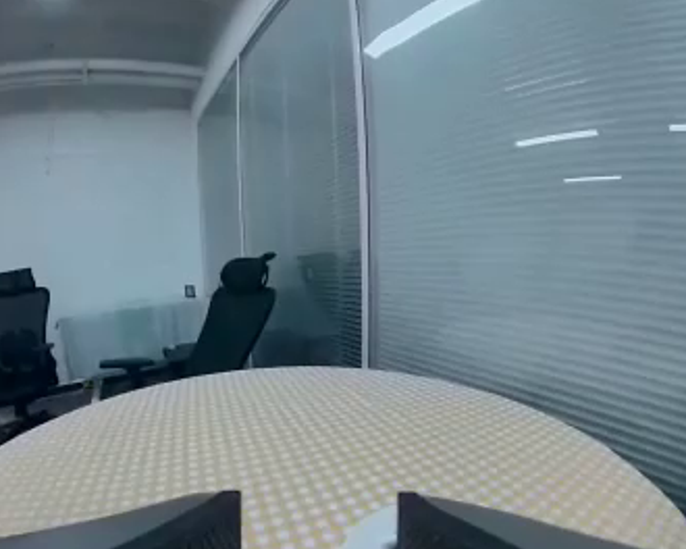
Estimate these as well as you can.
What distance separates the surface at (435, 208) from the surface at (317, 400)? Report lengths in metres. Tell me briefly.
Around 0.56 m.
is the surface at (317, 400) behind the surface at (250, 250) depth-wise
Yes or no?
No
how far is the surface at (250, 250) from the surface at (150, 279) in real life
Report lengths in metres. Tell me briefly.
Roughly 1.30 m.
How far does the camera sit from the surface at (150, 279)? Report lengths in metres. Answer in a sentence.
The depth is 2.43 m.
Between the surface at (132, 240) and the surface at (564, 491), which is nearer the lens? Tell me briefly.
Closer: the surface at (564, 491)
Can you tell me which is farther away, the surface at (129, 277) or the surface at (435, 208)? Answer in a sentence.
I think the surface at (129, 277).
